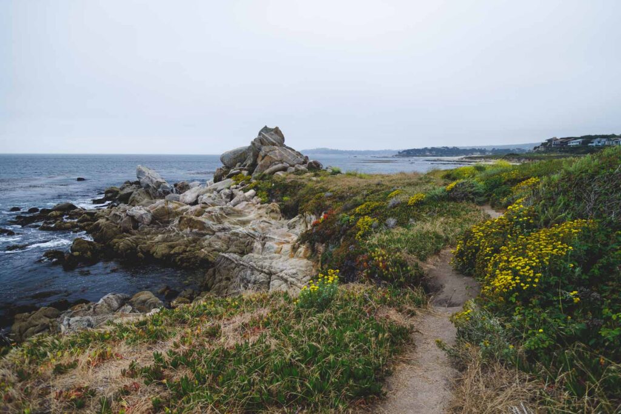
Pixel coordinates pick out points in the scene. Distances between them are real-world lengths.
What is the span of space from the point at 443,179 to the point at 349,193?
7.20 meters

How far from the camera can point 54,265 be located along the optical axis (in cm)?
1814

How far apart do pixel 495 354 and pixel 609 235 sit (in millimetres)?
3276

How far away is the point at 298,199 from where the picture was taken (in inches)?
892

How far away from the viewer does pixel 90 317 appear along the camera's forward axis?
9820 millimetres

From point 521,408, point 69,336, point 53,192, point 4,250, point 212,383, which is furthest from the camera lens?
point 53,192

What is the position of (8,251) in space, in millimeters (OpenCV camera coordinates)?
(-20354, 3021, 20500)

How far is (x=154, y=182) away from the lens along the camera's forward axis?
3925 centimetres

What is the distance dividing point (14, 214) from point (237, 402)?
41.7m

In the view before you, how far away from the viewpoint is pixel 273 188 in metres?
26.8

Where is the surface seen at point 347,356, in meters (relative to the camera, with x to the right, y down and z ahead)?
(0.56, 2.24, 4.56)

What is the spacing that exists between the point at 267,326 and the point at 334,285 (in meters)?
1.79

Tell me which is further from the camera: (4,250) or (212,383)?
(4,250)

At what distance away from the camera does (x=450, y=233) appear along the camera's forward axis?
986 cm

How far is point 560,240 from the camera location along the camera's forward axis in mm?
5652

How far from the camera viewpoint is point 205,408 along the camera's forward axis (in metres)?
3.80

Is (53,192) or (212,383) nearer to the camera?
(212,383)

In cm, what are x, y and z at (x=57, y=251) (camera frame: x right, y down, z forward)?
(-1616, 283, 1948)

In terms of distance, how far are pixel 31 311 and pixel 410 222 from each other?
52.4ft

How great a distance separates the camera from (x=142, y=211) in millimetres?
24000

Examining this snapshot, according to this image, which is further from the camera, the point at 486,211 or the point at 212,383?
the point at 486,211

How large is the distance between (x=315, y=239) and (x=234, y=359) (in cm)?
937

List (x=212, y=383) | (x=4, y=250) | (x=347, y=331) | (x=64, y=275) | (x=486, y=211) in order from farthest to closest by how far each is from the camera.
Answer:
(x=4, y=250) → (x=64, y=275) → (x=486, y=211) → (x=347, y=331) → (x=212, y=383)
